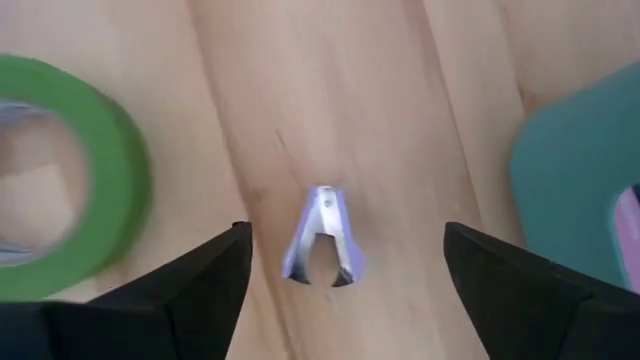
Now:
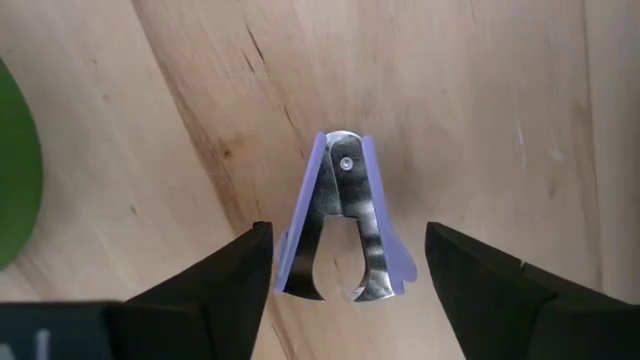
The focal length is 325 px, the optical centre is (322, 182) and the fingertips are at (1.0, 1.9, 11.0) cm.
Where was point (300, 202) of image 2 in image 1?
[300, 225]
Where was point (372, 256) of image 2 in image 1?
[342, 258]
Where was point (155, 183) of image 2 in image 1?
[214, 215]
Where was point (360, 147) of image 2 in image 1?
[335, 195]
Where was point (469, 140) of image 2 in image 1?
[403, 196]
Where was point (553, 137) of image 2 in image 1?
[452, 195]
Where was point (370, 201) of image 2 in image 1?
[341, 225]
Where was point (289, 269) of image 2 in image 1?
[292, 261]
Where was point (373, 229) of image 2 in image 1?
[342, 242]
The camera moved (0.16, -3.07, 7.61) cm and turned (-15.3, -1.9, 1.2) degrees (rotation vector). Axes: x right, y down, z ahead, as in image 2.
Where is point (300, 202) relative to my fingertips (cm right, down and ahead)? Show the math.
Match in image 1: (300, 225)
Lens distortion: small
Corrected for the turn = (300, 225) rotated by (15.3, 1.9, -1.2) degrees = (311, 138)
Disparity in y = 138 - 202 = -64 px
Pixels from centre = 138 - 182 = -44 px
Depth = (focal length * move down - pixels from centre * move ahead) / disparity = (325 * (-3.07) - (-44) * 7.61) / (-64) = (-997.75 - (-334.84)) / (-64) = -662.91 / (-64) = 10.4 cm
Right of the camera = (x - centre x) * depth / focal length = (300 - 322) * 10.4 / 325 = -0.7 cm
Down from the camera = (y - centre y) * depth / focal length = (202 - 182) * 10.4 / 325 = 0.6 cm
From the fingertips = (right, down, depth) - fingertips = (-0.7, 0.6, 10.4) - (1.0, 1.9, 11.0) = (-1.7, -1.3, -0.6) cm
Between the fingers? maybe
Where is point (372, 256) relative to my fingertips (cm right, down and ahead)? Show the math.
Match in image 1: (342, 258)
Lens distortion: small
Corrected for the turn = (342, 258) rotated by (15.3, 1.9, -1.2) degrees = (353, 169)
Disparity in y = 169 - 256 = -87 px
Pixels from centre = 169 - 182 = -13 px
Depth = (focal length * move down - pixels from centre * move ahead) / disparity = (325 * (-3.07) - (-13) * 7.61) / (-87) = (-997.75 - (-98.93)) / (-87) = -898.82 / (-87) = 10.3 cm
Right of the camera = (x - centre x) * depth / focal length = (372 - 322) * 10.3 / 325 = 1.6 cm
Down from the camera = (y - centre y) * depth / focal length = (256 - 182) * 10.3 / 325 = 2.3 cm
From the fingertips = (right, down, depth) - fingertips = (1.6, 2.3, 10.3) - (1.0, 1.9, 11.0) = (0.6, 0.4, -0.7) cm
Between the fingers? yes
